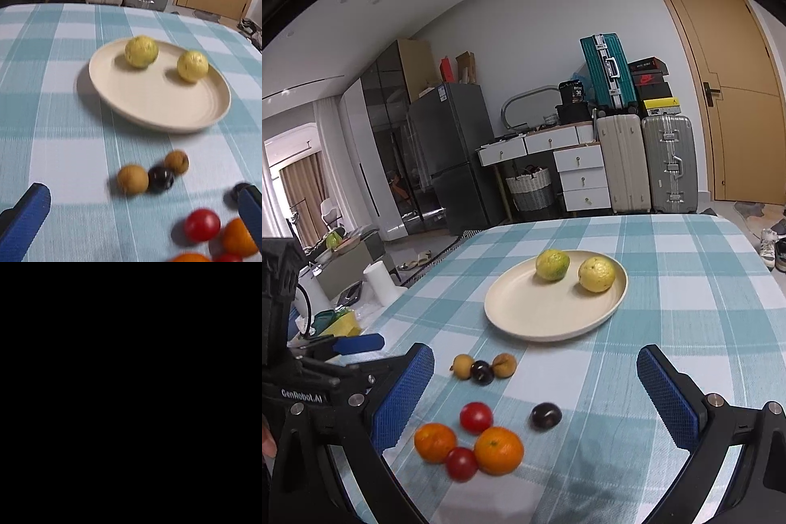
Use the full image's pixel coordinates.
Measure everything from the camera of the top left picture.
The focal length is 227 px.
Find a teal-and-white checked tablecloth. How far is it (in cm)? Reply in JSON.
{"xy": [10, 95], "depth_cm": 25.8}
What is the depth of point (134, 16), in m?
0.516
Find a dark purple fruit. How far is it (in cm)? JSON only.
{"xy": [160, 178], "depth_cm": 20.4}
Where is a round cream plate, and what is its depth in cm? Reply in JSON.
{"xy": [150, 107], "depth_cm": 29.3}
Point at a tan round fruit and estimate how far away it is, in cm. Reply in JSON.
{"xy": [132, 180], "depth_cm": 19.2}
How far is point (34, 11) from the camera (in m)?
0.449
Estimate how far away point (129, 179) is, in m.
0.192
